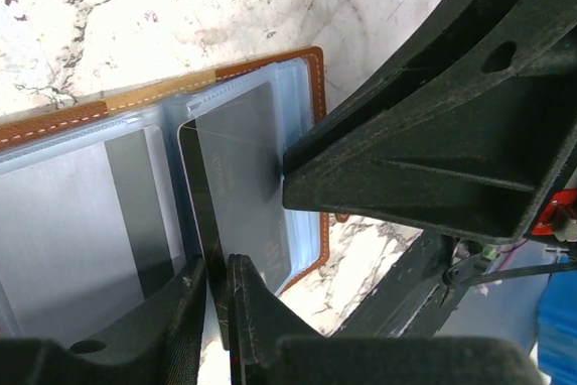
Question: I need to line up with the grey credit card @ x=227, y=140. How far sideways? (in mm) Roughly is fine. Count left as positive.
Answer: -4

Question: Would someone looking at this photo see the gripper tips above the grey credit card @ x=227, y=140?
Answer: no

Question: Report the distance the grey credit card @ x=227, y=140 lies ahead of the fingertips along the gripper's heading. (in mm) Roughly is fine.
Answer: 27

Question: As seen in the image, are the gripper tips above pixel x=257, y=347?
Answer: yes

